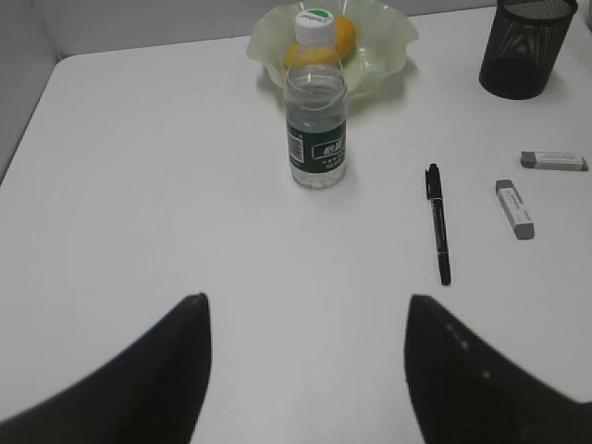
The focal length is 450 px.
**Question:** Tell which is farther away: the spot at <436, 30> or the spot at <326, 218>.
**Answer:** The spot at <436, 30>.

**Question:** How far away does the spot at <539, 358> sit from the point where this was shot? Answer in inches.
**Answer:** Around 13.7 inches.

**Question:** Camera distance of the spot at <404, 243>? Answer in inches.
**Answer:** Around 16.7 inches.

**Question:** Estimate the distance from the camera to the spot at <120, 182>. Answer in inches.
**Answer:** Around 19.8 inches.

